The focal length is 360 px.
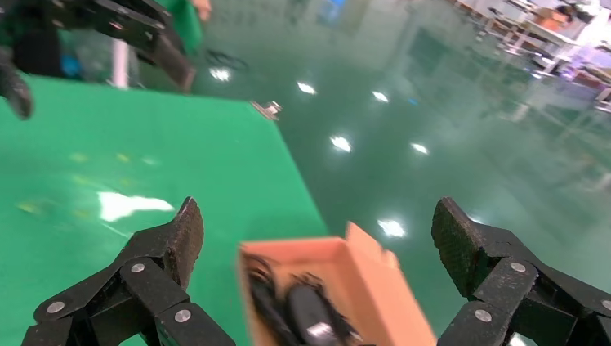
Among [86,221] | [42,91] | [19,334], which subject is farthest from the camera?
[42,91]

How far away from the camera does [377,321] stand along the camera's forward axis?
1.684 ft

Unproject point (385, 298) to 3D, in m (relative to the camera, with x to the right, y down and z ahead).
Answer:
(0.127, 0.202, 0.569)

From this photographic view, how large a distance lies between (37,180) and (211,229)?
274mm

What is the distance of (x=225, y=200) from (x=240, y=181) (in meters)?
0.062

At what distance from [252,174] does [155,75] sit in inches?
74.21

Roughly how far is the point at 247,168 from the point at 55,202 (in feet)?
1.101

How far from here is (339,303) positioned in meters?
0.557

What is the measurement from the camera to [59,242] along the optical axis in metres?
0.468

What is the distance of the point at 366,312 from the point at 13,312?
45.4 cm

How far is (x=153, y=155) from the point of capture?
65.2 centimetres

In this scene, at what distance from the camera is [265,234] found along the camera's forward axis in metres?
0.610

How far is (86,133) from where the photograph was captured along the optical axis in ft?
2.067

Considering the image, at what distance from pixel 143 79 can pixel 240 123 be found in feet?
5.480

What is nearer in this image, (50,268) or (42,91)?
(50,268)

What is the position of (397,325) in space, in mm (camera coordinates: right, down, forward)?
(141, 234, 542)

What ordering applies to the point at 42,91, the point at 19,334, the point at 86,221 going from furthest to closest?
the point at 42,91, the point at 86,221, the point at 19,334

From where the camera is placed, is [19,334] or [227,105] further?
[227,105]

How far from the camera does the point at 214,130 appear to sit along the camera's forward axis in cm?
77.4

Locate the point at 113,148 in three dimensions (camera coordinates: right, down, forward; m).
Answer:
(-0.345, -0.044, 0.628)

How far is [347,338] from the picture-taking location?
1.620ft

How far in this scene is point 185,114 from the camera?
2.549 ft
